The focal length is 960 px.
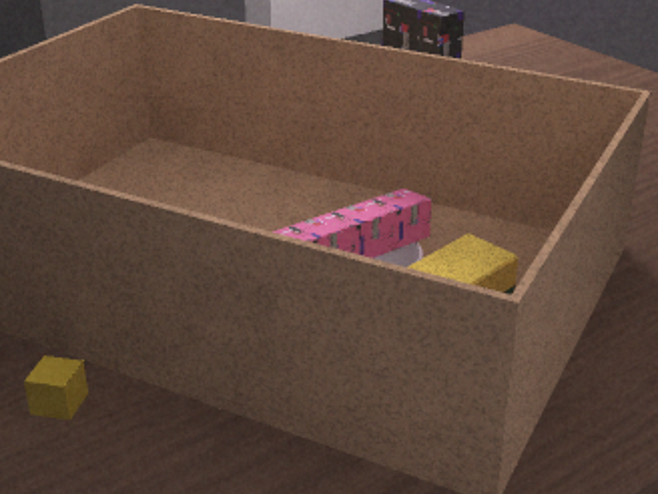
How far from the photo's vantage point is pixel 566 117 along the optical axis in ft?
3.062

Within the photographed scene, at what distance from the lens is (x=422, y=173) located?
1.042 m

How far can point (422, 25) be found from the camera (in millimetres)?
1062

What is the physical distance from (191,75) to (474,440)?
2.100 ft

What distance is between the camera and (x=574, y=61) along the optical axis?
1460 millimetres

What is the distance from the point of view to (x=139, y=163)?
1143mm

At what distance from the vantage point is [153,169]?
1129mm

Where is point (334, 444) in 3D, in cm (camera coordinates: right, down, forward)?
(0.4, 14.8, 72.1)

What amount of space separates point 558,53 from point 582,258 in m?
0.814

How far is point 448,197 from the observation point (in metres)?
1.041

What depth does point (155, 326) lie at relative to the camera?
2.478 feet

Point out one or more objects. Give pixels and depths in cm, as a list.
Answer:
- cube (57, 388): 73.9 cm

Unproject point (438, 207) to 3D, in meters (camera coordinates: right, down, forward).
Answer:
(0.120, -0.043, 1.044)

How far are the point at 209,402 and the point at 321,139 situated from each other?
41.1 centimetres

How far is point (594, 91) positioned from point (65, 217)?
1.647 ft
